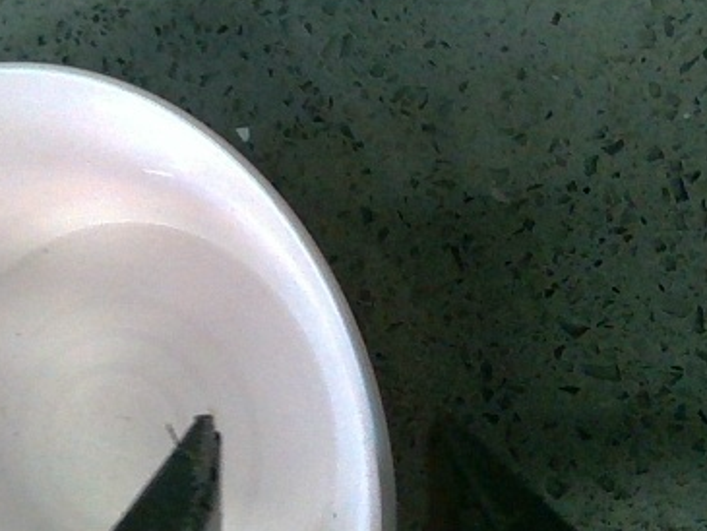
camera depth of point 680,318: 123 mm.
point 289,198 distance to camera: 138 mm.
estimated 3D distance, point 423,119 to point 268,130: 28 mm.
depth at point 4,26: 156 mm.
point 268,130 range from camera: 140 mm.
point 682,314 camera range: 123 mm.
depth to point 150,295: 138 mm.
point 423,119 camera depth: 135 mm.
